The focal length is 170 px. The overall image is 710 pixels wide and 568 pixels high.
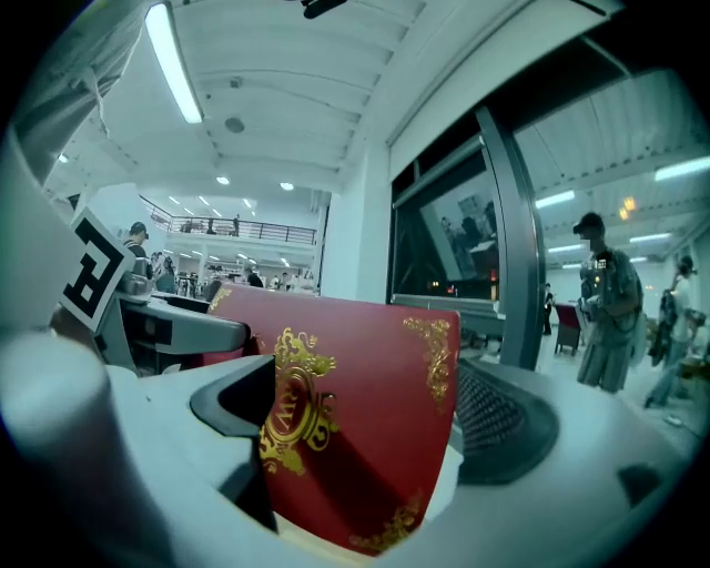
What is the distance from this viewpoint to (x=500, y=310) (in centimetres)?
48.8

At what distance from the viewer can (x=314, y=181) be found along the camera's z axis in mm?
2148

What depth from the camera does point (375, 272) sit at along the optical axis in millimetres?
1242

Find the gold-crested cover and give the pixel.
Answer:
(356, 377)

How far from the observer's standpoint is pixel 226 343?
4.03 inches

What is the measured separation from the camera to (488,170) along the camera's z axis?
531 millimetres

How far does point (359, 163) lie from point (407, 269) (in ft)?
3.879

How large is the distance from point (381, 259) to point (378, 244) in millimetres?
113

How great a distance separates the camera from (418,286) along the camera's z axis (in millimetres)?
1017

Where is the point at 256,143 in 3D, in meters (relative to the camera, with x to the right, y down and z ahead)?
(-1.307, -1.715, 1.549)

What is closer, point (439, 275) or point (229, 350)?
point (229, 350)

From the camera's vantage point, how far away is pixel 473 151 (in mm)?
584

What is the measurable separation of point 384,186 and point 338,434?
151.3 cm

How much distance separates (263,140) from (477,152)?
2.267 m

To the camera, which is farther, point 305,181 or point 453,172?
point 305,181

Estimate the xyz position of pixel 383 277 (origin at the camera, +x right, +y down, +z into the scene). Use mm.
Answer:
(174, -12, 1257)

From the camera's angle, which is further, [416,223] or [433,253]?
[416,223]

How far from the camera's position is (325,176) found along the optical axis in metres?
2.188
